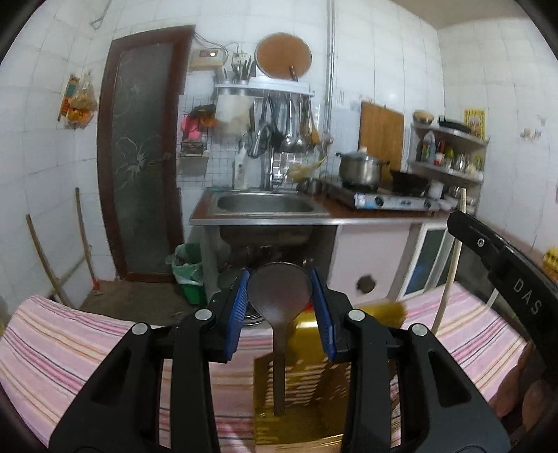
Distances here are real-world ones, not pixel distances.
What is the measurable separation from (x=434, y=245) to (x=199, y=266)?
1.432m

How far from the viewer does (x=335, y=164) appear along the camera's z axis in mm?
1392

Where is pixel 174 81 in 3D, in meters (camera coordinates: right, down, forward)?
(-0.648, -0.872, 1.009)

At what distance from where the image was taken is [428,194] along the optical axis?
5.066 feet

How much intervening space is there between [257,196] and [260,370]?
3.461ft

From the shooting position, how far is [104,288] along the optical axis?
1236 millimetres

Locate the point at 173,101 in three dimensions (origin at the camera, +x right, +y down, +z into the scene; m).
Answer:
(-0.644, -0.740, 1.059)

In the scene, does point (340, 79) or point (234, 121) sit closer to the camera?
point (234, 121)

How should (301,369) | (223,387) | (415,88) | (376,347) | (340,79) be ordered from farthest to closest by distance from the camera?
(415,88), (340,79), (223,387), (301,369), (376,347)

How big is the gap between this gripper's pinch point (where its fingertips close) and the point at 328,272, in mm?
944

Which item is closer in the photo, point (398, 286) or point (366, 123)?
point (398, 286)

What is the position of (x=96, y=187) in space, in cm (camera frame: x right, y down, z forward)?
(-128.8, -24.4, 110.5)

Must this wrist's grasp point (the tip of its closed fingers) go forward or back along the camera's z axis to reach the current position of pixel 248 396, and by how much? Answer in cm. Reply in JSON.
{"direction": "forward", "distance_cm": 6.5}

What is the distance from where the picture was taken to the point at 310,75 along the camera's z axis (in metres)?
1.163

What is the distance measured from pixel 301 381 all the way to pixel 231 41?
5.064ft

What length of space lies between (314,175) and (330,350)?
1.364 m

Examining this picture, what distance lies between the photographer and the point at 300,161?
4.313 ft

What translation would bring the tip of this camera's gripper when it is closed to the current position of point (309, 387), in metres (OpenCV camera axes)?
(0.029, 0.118, 0.024)

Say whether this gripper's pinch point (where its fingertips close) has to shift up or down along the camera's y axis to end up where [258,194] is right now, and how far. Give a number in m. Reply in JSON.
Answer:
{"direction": "up", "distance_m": 0.187}

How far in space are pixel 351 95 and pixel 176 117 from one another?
1174 mm

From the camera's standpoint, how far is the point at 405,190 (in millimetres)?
1197

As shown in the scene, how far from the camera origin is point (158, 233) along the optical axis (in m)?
1.335

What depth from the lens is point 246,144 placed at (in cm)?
118.9

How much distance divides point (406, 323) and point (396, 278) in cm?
108.9

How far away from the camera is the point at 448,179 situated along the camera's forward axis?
1.455 meters

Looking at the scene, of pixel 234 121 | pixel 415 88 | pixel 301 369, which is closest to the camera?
pixel 301 369

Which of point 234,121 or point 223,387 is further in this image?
point 234,121
